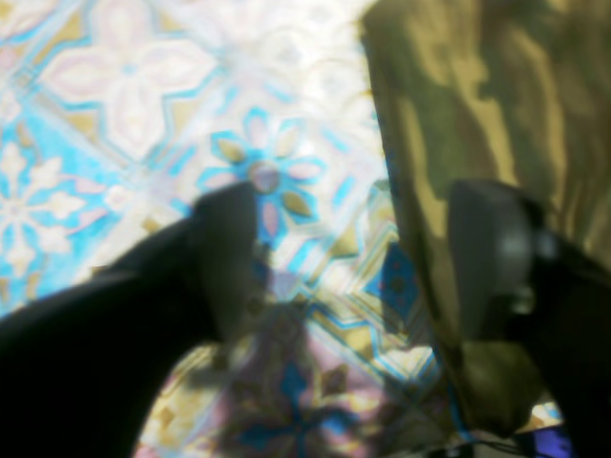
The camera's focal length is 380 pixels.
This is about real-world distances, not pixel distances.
Question: Measure the straight-line distance from the point at (67, 188) to the point at (193, 87). Round it.
Answer: 8 centimetres

Question: How far off is the point at (292, 121) from whoever took this picture? Round it.
Answer: 21 centimetres

Question: how far away is the point at (67, 250) from the point at (322, 439)
Round it.
Answer: 16 centimetres

Question: Need depth of the point at (322, 439) from the camera. Round it.
Answer: 20 centimetres

Question: Estimate depth: the point at (372, 294). Round it.
Answer: 20 centimetres

